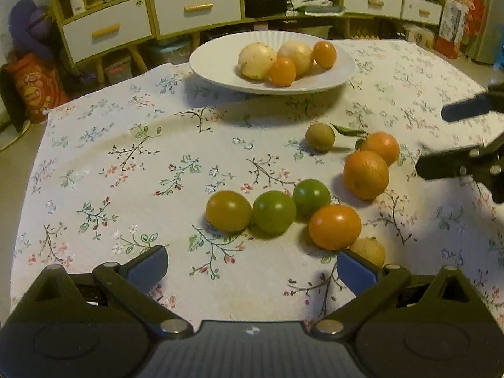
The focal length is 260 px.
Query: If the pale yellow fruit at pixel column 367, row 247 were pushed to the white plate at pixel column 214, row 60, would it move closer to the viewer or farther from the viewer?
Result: Farther.
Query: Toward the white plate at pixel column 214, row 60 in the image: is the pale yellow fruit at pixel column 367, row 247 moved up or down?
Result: Up.
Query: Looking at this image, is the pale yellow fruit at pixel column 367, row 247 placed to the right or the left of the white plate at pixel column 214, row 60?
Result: Right.
